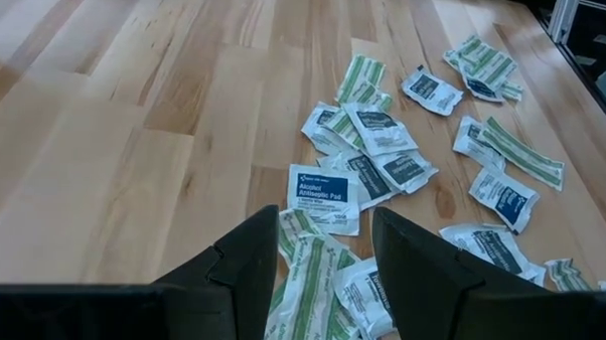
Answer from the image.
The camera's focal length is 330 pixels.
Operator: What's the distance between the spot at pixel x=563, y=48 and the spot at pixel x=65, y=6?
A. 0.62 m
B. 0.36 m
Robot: A
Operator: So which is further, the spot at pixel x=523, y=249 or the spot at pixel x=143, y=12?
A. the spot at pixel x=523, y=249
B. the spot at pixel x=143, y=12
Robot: B
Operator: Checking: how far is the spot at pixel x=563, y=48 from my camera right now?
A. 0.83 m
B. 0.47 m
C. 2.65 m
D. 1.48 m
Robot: B
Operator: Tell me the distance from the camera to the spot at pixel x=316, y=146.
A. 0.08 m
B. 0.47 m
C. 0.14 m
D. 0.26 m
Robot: D
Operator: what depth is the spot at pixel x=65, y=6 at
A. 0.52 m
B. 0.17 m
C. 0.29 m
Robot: C
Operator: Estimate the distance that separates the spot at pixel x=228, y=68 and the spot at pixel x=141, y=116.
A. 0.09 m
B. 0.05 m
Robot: A
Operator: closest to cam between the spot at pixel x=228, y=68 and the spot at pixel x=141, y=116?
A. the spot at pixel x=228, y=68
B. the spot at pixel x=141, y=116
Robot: B
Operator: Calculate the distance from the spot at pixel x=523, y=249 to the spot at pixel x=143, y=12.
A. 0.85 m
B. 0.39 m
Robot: B
